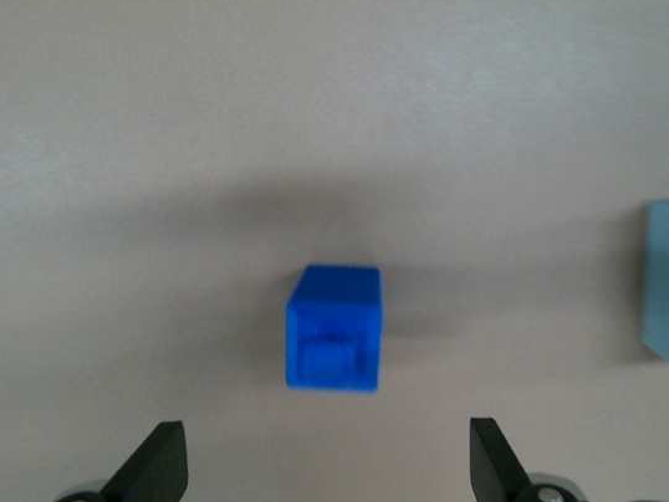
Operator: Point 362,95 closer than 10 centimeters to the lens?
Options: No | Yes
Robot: No
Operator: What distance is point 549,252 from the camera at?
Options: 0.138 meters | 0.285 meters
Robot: 0.285 meters
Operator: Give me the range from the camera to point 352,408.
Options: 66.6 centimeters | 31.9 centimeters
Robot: 31.9 centimeters
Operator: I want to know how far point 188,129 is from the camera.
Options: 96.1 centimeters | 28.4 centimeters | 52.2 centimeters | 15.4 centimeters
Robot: 28.4 centimeters
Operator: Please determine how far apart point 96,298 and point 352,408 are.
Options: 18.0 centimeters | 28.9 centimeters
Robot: 18.0 centimeters
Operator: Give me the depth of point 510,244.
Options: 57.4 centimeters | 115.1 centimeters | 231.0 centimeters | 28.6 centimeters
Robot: 28.6 centimeters
